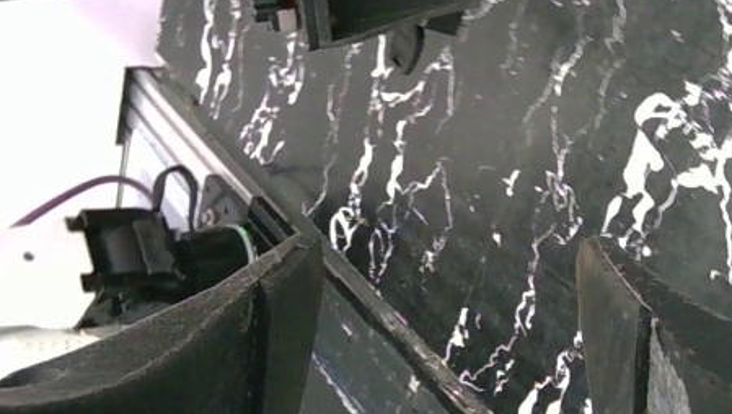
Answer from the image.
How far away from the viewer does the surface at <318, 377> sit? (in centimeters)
roughly 57.0 cm
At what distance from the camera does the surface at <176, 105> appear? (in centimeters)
roughly 75.2 cm
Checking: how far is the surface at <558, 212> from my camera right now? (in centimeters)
roughly 36.5 cm
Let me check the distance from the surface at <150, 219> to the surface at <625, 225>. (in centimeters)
roughly 37.5 cm
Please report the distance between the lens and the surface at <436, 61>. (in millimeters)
roughly 433 mm
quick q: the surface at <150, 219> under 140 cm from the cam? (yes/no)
yes
